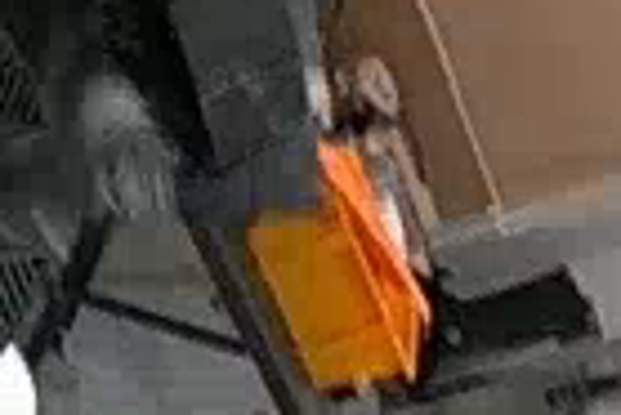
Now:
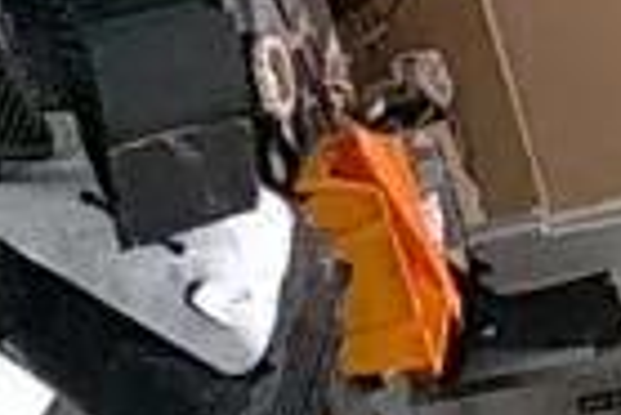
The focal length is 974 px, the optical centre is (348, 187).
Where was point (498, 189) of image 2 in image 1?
[451, 192]
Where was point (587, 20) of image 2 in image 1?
[524, 19]
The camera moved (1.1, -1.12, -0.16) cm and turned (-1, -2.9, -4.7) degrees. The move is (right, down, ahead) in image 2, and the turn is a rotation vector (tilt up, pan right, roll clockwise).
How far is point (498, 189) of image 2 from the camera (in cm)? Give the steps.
In image 1: (451, 192)
Lens distortion: small
With the camera's turn undone = (451, 192) rotated by (1, 2.9, 4.7) degrees = (501, 186)
Disparity in x = 501 - 498 = 3 px, too small to triangulate
Estimated depth ~ 393.9 cm
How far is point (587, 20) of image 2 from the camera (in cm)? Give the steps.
In image 1: (524, 19)
Lens distortion: small
With the camera's turn undone = (524, 19) rotated by (1, 2.9, 4.7) degrees = (590, 17)
Disparity in x = 590 - 587 = 3 px, too small to triangulate
Estimated depth ~ 361.3 cm
